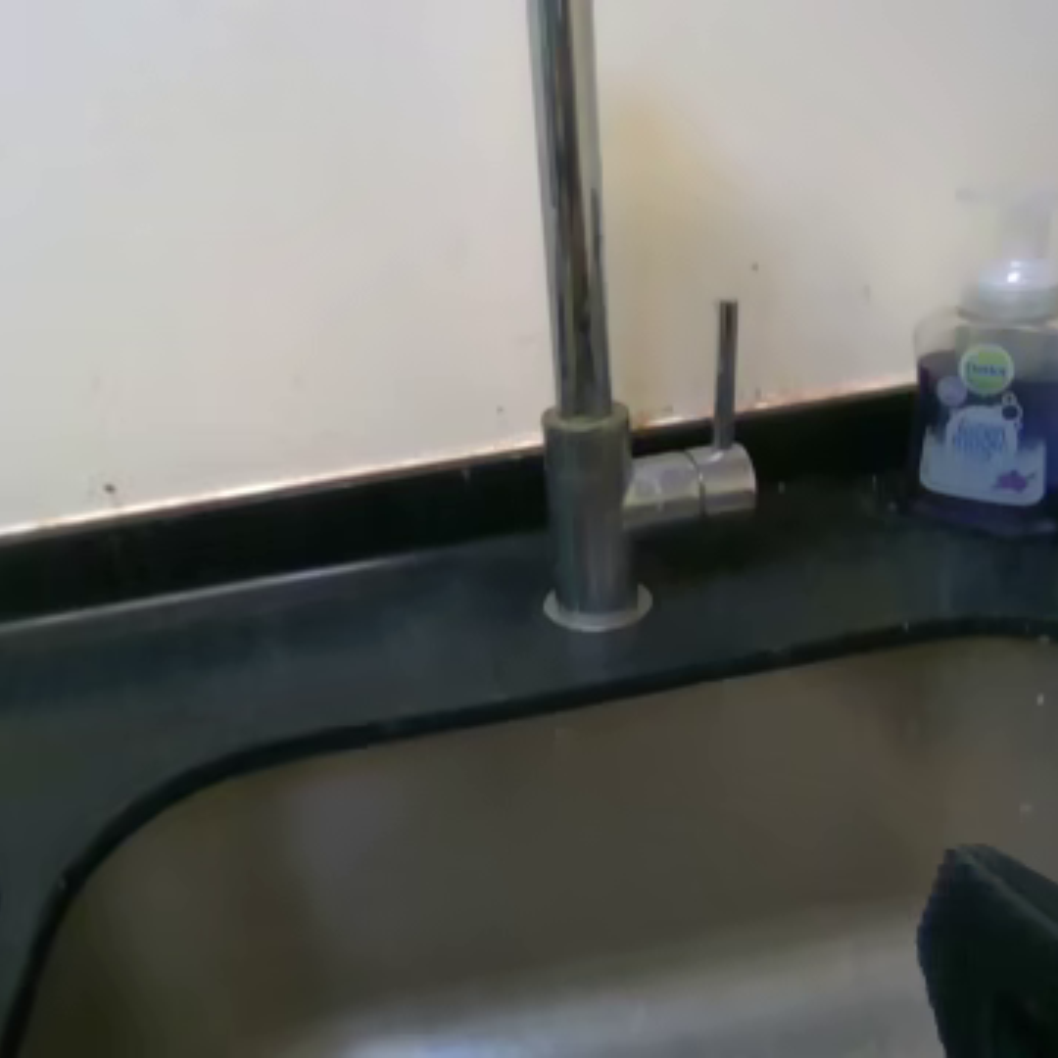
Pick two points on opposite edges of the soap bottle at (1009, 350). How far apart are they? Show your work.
Physical size ≈ 18.1 cm
Edge pixels: (977, 527), (1038, 191)
Size in pixels = sqrt((1038 - 977)^2 + (527 - 191)^2) = 341 px
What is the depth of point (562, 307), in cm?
39.4
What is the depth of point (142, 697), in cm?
42.8
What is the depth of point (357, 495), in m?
0.505
